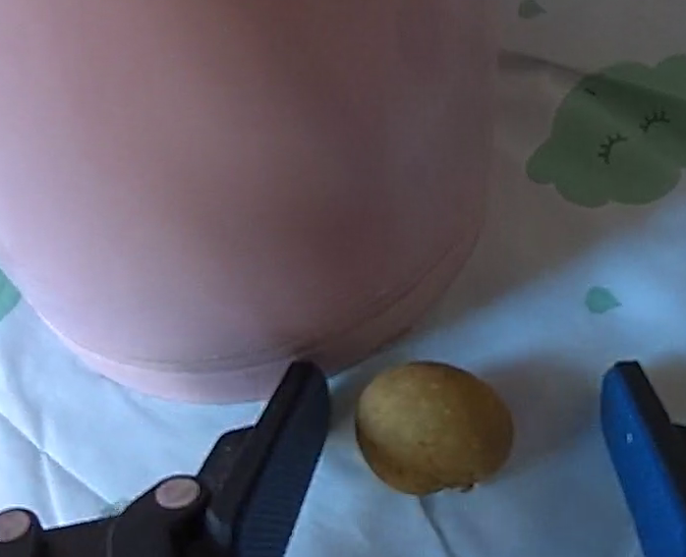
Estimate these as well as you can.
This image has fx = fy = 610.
Not the pixel distance, the real one: how far is pixel (384, 20) from pixel (635, 238)?
[1] 0.092 m
[2] 0.046 m
[3] 0.364 m
[4] 0.183 m
1
depth of pixel (384, 20)
[1] 0.086 m
[2] 0.043 m
[3] 0.011 m
[4] 0.022 m
1
Say which is nearer to the lens: pixel (8, 260) or pixel (277, 463).
[1] pixel (8, 260)
[2] pixel (277, 463)
2
Let me know the depth of pixel (512, 385).
[1] 0.179 m
[2] 0.124 m
2
Is pixel (635, 238) nearer than 0.06 m to the camera or not?
[1] No
[2] Yes
1
